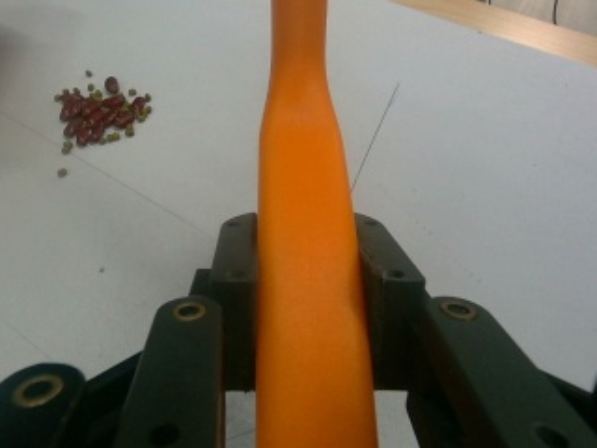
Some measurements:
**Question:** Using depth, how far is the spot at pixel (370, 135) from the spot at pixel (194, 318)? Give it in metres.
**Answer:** ~0.230 metres

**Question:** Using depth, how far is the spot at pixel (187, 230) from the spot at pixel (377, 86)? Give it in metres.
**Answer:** ~0.182 metres

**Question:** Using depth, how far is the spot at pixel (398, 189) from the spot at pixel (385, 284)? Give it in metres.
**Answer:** ~0.182 metres

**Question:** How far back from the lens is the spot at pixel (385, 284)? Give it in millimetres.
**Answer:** ~78 millimetres

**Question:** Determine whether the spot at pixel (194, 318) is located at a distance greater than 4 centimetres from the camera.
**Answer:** Yes

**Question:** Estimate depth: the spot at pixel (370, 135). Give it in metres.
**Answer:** ~0.276 metres

